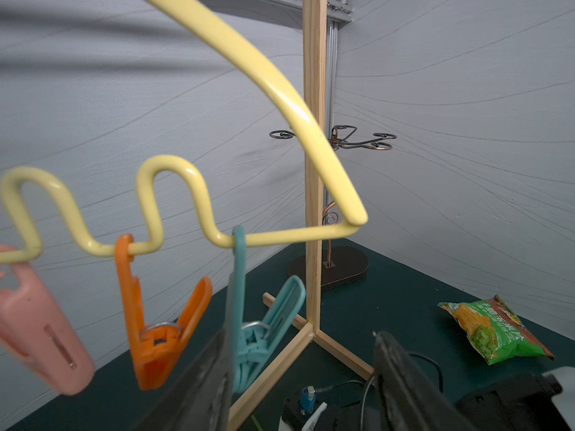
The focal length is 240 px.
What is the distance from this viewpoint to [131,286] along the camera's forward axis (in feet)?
0.401

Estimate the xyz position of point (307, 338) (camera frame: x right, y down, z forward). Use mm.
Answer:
(38, 209, 446)

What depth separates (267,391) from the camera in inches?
15.31

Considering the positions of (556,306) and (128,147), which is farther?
(556,306)

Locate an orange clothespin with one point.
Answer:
(161, 329)

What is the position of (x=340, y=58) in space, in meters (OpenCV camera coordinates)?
(0.144, -0.397, 0.629)

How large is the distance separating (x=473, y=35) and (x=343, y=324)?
58.5 cm

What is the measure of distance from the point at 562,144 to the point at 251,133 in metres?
0.590

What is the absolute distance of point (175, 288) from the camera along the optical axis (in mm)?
531

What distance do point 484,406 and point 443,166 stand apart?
488 millimetres

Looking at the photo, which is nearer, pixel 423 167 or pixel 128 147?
pixel 128 147

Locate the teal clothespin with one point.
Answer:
(262, 324)

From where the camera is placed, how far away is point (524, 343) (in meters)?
0.393

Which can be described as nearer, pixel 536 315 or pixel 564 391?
pixel 564 391

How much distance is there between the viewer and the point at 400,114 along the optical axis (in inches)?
22.18

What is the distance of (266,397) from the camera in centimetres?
39.0

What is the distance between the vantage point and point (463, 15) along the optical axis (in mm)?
425

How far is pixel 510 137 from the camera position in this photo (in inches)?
17.04

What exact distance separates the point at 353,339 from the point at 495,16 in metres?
0.612
